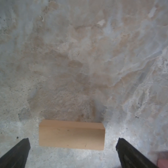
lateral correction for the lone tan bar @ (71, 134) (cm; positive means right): -0.2
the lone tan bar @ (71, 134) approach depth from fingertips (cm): 1.2
